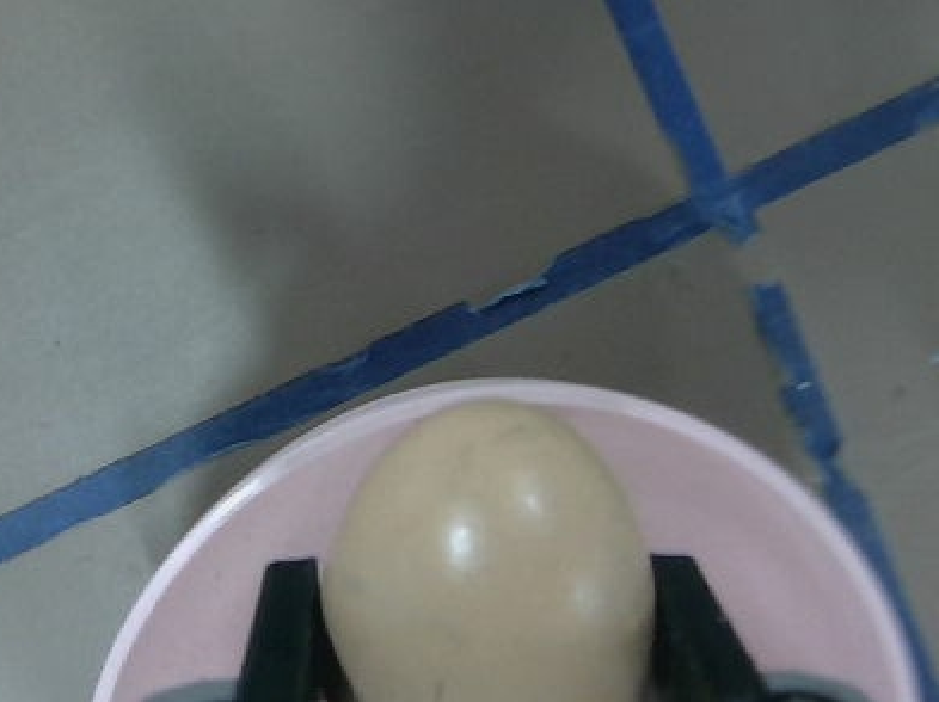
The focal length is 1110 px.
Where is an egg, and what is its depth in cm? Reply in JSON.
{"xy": [488, 595], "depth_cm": 13.6}
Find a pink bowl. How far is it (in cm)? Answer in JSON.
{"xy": [801, 595], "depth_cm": 21.9}
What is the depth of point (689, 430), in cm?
21.4
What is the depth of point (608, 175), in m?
0.250
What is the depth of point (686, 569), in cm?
15.1
